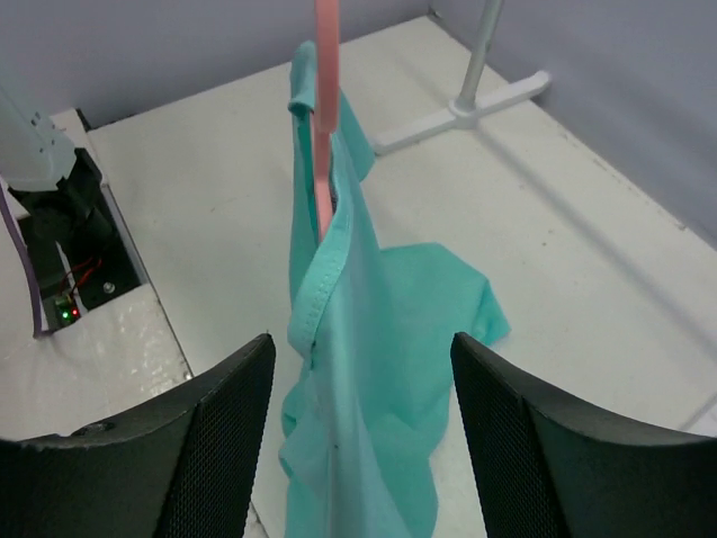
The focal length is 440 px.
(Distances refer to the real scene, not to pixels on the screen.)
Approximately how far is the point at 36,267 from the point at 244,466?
0.63 meters

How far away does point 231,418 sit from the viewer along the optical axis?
0.10 metres

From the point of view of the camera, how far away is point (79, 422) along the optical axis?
0.49 m

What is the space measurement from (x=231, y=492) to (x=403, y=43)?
3.073 feet

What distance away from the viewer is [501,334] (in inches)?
21.04

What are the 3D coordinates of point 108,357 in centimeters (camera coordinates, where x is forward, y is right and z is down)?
(52.5, -29.6, 10.5)

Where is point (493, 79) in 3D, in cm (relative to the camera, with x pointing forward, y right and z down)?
(82.7, 25.4, -35.6)

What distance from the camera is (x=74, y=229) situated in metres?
0.53

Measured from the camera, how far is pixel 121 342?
535 millimetres

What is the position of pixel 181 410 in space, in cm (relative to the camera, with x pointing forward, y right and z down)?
(8.3, -3.3, 2.7)

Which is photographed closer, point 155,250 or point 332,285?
point 332,285

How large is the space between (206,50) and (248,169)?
0.895ft

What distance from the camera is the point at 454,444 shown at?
48.2 cm

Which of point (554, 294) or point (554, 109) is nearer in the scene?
point (554, 294)

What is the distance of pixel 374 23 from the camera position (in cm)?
93.5

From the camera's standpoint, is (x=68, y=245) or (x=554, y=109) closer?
(x=68, y=245)

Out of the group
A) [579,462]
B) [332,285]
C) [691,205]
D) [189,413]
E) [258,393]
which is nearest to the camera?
[579,462]

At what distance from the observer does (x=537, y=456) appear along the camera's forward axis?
7.6cm

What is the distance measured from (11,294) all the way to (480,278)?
59.6cm

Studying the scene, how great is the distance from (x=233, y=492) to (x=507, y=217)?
61.5 centimetres

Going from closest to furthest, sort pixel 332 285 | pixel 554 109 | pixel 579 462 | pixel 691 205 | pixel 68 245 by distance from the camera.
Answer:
pixel 579 462
pixel 332 285
pixel 68 245
pixel 691 205
pixel 554 109

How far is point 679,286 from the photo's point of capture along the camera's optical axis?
0.59 meters

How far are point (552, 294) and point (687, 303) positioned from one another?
18.4 centimetres
